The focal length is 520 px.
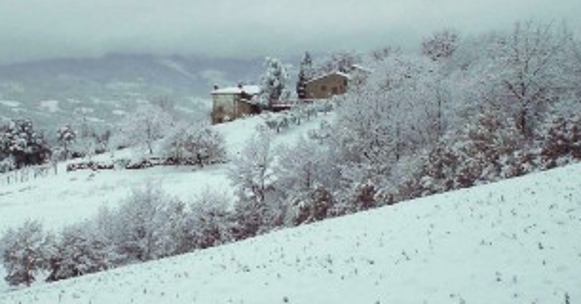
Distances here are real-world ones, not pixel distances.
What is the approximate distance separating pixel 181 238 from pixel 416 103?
85.0ft

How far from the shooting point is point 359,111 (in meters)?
52.7

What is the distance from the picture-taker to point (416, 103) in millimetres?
52972

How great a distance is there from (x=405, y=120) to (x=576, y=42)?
61.7 ft

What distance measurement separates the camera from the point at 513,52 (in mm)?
50046

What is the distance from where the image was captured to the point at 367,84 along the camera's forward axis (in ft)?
182

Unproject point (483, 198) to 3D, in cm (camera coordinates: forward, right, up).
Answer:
(2615, 853, -201)

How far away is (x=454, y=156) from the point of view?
4320 cm

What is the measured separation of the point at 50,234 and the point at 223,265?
2677cm

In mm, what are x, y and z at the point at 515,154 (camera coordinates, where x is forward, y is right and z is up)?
(40798, 15557, 0)

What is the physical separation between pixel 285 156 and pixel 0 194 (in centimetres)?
4706

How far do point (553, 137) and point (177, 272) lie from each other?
31194mm

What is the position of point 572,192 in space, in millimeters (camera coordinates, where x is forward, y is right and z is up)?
(23554, 11018, -1505)

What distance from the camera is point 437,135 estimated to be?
51.5 m

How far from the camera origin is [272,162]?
57914mm

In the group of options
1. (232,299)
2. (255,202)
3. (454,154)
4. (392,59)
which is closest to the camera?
(232,299)

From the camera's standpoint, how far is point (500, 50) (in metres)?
53.2

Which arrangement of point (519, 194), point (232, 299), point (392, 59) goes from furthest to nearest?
point (392, 59) → point (519, 194) → point (232, 299)

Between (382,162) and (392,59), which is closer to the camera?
(382,162)

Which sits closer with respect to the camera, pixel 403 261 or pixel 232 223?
pixel 403 261

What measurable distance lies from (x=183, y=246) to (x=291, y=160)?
42.8 feet

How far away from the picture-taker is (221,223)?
153 ft

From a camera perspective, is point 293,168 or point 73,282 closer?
point 73,282
